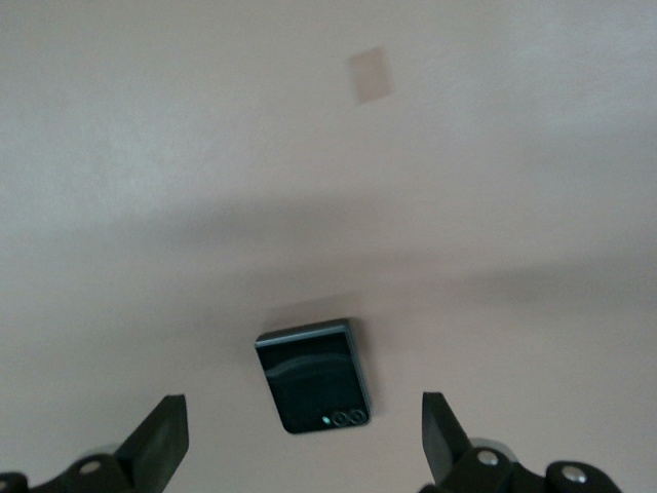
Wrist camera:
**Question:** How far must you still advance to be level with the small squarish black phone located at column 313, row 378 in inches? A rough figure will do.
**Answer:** 5 inches.

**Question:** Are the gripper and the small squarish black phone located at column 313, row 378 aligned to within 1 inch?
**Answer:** No.

